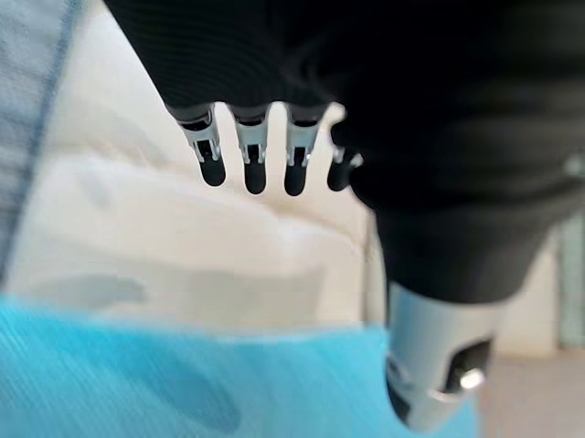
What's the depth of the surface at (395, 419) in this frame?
In this image, the depth of the surface at (395, 419) is roughly 7.5 inches.
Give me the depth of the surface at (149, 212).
The surface at (149, 212) has a depth from the camera of 11.5 inches.
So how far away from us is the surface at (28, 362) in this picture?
The depth of the surface at (28, 362) is 4.3 inches.
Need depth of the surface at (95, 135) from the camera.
Along the camera's viewing axis, the surface at (95, 135) is 11.0 inches out.
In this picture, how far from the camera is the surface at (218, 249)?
The range from the camera to the surface at (218, 249) is 13.5 inches.
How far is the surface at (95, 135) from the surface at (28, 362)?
A straight line from the surface at (95, 135) to the surface at (28, 362) would be 9.7 inches long.
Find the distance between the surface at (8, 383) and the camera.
In camera coordinates, the surface at (8, 383) has a depth of 4.0 inches.
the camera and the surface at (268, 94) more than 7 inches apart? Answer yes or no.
no
